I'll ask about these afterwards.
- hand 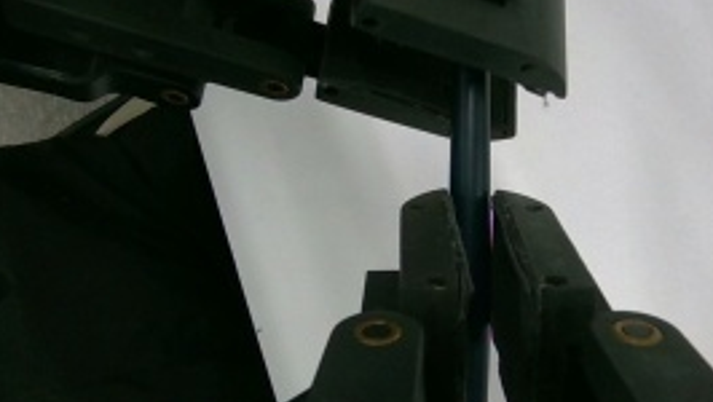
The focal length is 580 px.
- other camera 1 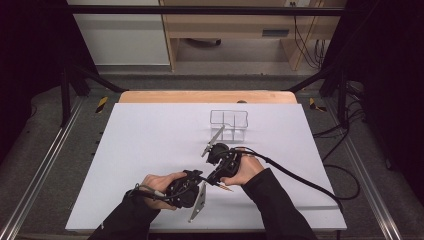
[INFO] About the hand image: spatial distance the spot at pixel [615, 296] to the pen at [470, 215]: 4.7 inches
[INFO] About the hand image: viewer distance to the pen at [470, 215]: 3.4 inches
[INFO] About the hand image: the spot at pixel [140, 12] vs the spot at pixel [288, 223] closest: the spot at pixel [140, 12]
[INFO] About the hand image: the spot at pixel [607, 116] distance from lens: 7.4 inches
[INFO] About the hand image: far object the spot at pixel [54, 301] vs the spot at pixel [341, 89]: the spot at pixel [54, 301]
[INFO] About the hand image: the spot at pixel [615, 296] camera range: 7.1 inches
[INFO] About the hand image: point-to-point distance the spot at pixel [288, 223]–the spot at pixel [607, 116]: 4.7 inches
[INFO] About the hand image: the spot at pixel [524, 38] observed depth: 2.9 inches
